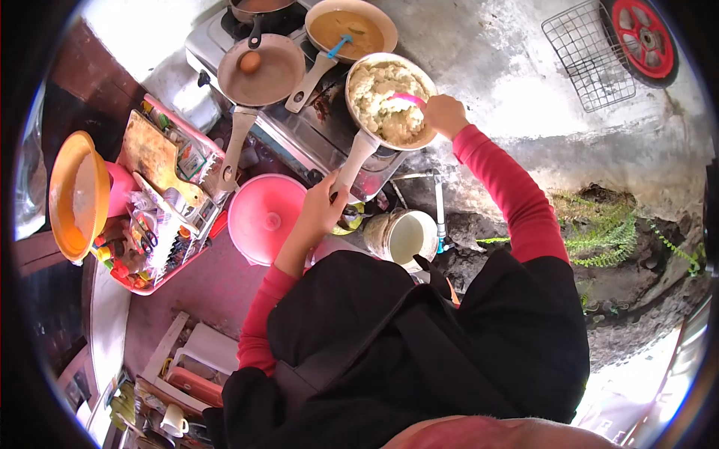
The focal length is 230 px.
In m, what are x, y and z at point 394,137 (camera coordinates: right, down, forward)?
(0.058, -0.182, 0.505)

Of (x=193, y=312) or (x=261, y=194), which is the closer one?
(x=261, y=194)

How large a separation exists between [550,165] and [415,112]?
0.549m

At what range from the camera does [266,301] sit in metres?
0.311

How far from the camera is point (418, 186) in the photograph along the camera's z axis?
125.8 cm

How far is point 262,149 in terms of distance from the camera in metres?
1.126

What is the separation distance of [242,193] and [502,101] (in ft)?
3.067

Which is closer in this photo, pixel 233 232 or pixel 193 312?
pixel 233 232

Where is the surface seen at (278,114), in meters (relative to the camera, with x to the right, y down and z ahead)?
(-0.232, -0.262, 0.515)

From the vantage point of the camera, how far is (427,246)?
119.9 cm

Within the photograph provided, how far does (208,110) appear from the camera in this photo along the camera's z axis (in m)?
0.841

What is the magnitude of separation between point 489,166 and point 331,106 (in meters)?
0.388

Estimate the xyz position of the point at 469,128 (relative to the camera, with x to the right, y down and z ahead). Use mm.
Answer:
(170, -151, 345)

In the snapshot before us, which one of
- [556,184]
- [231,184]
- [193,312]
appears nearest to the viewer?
[231,184]

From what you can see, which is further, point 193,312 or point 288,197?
point 193,312

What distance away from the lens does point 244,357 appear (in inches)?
9.93

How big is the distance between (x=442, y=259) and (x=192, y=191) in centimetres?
130.5

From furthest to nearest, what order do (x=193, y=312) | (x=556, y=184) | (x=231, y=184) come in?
(x=193, y=312), (x=556, y=184), (x=231, y=184)

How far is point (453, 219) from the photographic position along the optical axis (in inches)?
47.66

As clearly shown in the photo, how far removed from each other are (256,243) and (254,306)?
0.471 meters

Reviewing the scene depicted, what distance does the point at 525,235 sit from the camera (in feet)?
0.851

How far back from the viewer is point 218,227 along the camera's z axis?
1054 mm

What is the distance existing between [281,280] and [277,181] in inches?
21.65
